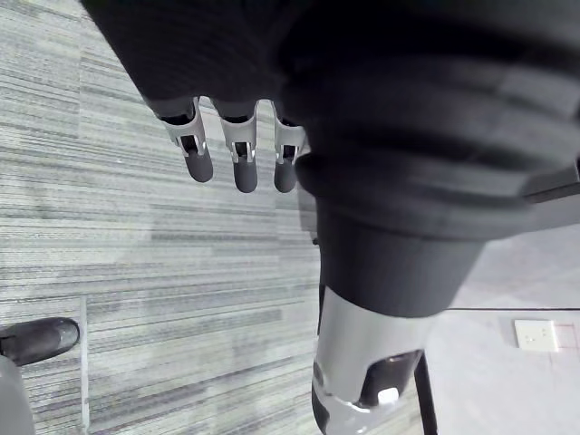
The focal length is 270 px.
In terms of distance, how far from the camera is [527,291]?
32.16 inches

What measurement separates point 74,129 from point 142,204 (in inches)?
7.47

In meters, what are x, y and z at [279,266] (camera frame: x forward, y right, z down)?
(0.767, -0.051, 0.112)

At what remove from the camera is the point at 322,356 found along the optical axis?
0.076 metres

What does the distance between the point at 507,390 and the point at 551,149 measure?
1121 mm

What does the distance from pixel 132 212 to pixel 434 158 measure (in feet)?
2.149

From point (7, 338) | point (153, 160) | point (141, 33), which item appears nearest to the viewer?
point (141, 33)

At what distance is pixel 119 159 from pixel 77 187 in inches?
3.74

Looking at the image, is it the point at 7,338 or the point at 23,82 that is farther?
the point at 23,82

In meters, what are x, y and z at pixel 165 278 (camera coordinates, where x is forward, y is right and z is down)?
(0.598, -0.288, 0.113)

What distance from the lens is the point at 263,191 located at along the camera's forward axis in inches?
30.69

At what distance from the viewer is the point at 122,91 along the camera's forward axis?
2.005 ft

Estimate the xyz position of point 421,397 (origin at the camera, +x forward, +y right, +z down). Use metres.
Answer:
(1.050, 0.472, 0.650)

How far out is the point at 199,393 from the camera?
0.599 m

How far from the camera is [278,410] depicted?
27.38 inches

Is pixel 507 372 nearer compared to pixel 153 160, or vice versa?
pixel 153 160

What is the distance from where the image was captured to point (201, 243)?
654 mm

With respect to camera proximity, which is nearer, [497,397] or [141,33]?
[141,33]

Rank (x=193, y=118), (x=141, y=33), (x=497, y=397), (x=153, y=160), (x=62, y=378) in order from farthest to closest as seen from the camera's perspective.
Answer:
(x=497, y=397) → (x=153, y=160) → (x=62, y=378) → (x=193, y=118) → (x=141, y=33)

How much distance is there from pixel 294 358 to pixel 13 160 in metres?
0.738

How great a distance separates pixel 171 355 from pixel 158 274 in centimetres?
17.4

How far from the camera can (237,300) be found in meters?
0.683

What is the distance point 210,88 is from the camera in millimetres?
84
